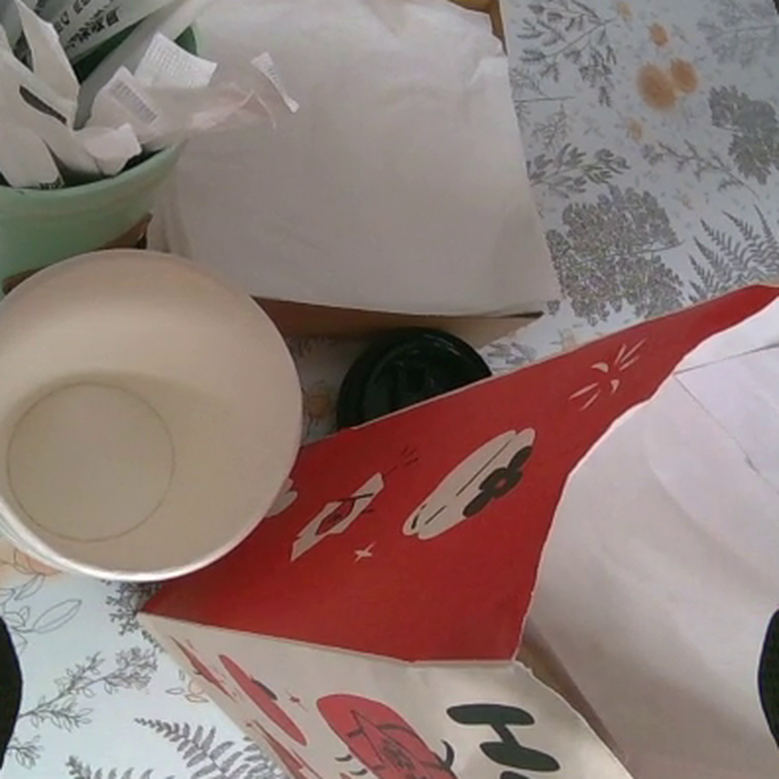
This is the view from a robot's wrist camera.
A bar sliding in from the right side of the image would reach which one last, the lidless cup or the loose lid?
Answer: the lidless cup
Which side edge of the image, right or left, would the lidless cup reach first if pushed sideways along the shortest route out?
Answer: left
